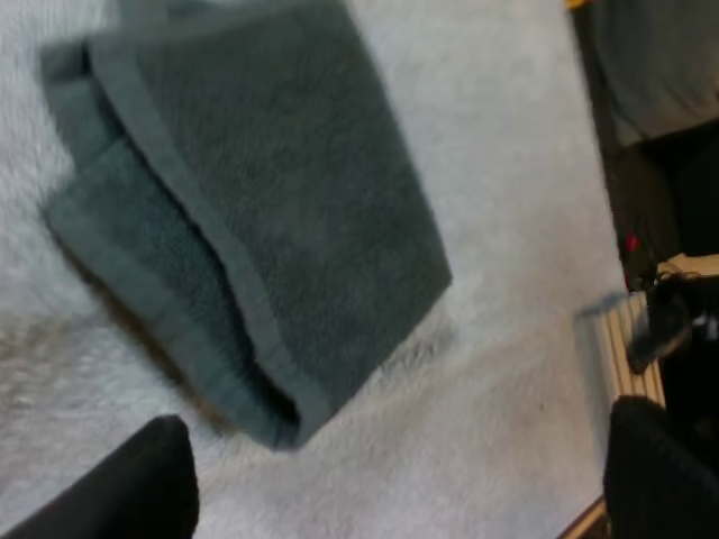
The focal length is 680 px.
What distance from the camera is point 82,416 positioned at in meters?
0.227

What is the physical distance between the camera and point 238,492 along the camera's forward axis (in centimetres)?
26.9

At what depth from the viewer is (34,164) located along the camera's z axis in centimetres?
23.2

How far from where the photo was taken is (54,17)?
244mm

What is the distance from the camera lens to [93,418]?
0.229 meters

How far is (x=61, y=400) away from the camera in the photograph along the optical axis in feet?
0.729

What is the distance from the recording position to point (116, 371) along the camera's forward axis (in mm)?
238

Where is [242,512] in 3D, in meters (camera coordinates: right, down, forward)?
(-0.051, 0.091, 0.269)

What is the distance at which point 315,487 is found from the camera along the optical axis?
0.298 metres

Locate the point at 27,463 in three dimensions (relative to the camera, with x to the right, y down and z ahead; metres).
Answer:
(-0.105, 0.056, 0.210)

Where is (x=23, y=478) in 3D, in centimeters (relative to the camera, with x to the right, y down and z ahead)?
(-10.6, 6.0, 20.8)

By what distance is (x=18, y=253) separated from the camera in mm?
222
